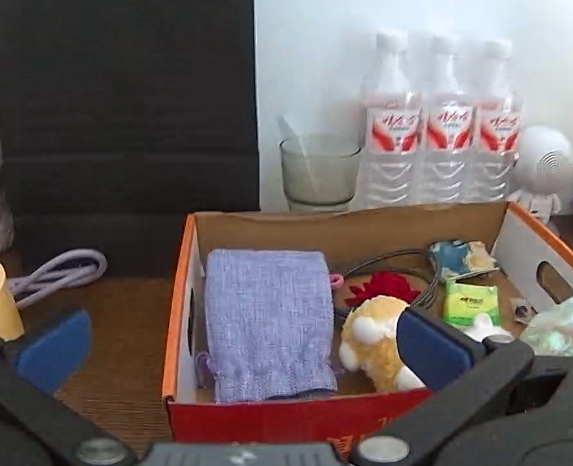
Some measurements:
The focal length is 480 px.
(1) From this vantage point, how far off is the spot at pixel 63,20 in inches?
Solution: 14.3
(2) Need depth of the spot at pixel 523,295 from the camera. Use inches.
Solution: 17.1
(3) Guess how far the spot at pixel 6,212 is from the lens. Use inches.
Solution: 18.9
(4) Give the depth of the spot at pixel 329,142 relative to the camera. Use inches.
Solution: 20.9
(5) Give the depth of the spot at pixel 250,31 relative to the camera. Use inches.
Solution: 14.6
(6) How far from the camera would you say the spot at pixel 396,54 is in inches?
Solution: 18.3
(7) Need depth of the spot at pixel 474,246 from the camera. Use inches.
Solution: 18.6
